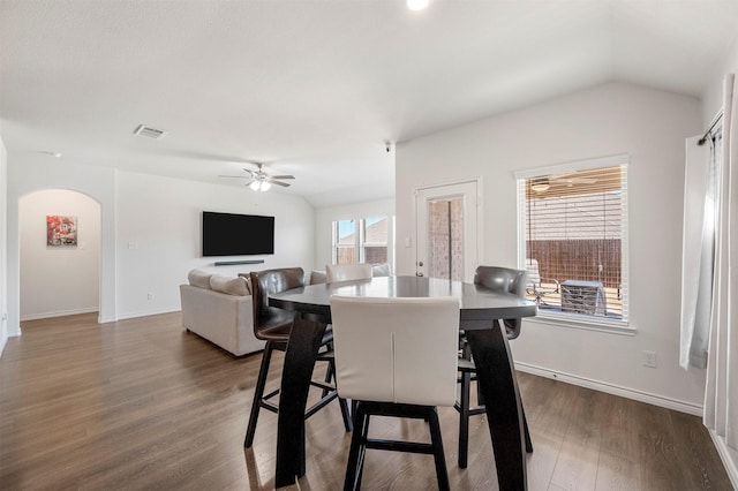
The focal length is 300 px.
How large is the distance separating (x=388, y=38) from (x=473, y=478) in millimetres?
2556

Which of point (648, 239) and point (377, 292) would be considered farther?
point (648, 239)

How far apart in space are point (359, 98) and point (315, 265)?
5.87m

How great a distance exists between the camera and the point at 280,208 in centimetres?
744

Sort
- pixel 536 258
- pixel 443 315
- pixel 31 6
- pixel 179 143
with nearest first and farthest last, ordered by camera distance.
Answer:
1. pixel 443 315
2. pixel 31 6
3. pixel 536 258
4. pixel 179 143

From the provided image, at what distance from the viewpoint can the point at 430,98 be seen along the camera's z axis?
2693 millimetres

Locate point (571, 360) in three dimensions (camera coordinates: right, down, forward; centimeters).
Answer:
(176, 100, 265)

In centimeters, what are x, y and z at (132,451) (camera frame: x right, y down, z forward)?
(-139, 121, 179)

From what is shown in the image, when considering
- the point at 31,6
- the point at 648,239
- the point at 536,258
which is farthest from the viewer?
the point at 536,258

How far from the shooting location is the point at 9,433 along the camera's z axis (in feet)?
6.33

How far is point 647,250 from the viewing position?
7.73 ft

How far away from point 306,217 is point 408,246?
482 centimetres

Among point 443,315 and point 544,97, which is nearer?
point 443,315

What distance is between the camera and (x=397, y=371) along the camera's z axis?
45.9 inches

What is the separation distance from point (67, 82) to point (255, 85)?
1377 mm

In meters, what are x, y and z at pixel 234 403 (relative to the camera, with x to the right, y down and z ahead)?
(-1.03, 1.22, 2.35)

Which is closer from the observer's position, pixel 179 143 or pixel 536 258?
pixel 536 258

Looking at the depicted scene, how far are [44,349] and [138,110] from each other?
306cm

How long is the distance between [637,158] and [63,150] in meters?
6.30

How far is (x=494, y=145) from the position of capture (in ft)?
10.2

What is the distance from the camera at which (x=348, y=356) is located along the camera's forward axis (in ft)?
3.96

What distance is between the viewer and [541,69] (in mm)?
2287

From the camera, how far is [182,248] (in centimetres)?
582
